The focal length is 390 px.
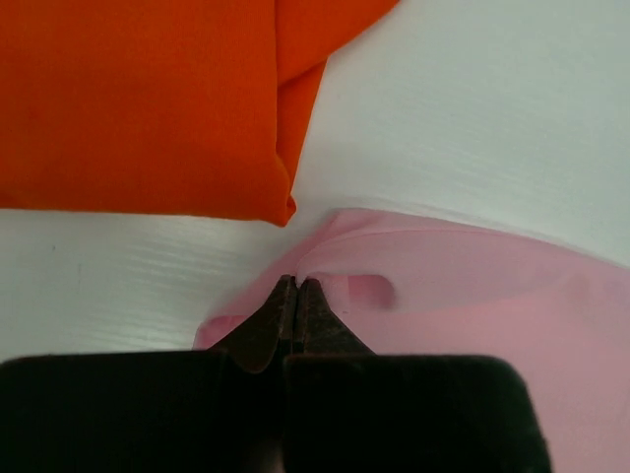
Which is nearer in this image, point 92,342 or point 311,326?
point 311,326

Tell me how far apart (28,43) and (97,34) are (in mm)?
22

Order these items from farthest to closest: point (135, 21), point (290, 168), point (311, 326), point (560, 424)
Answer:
point (560, 424) > point (290, 168) > point (135, 21) > point (311, 326)

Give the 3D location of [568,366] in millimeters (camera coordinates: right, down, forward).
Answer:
(120, 59, 182)

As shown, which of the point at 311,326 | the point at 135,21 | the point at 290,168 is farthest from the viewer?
the point at 290,168

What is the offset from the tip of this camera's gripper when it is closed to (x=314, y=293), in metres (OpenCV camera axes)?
(0.005, 0.000, -0.028)

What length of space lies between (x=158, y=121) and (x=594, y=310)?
7.96 inches

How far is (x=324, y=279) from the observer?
16.2cm

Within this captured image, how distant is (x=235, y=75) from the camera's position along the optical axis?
0.125 m

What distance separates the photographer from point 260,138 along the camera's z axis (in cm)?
12.8

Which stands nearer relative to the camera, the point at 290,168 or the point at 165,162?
the point at 165,162

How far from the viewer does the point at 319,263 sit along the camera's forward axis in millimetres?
161

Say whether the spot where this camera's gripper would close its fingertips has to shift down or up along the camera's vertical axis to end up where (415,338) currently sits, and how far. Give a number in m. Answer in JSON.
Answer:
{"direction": "down", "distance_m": 0.027}

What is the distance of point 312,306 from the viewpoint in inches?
4.26

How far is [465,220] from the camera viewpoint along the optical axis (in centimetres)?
16.9

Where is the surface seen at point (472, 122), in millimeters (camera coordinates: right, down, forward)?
(67, -52, 166)

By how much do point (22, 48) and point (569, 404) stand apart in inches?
10.40

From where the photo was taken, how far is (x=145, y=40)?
0.398 feet

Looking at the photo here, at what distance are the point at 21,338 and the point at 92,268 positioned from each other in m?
0.040

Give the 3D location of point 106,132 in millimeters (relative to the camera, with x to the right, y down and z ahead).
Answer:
(-69, -36, 125)

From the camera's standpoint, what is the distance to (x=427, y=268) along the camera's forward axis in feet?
0.542

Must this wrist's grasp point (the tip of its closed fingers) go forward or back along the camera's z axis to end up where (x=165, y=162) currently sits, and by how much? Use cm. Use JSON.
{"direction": "back", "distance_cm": 2.1}

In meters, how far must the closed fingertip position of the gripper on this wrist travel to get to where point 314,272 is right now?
0.013

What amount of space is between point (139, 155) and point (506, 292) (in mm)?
161

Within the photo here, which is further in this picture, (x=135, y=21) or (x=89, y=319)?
(x=89, y=319)

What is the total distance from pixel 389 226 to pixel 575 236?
9.0 centimetres

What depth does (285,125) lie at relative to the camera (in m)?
0.145
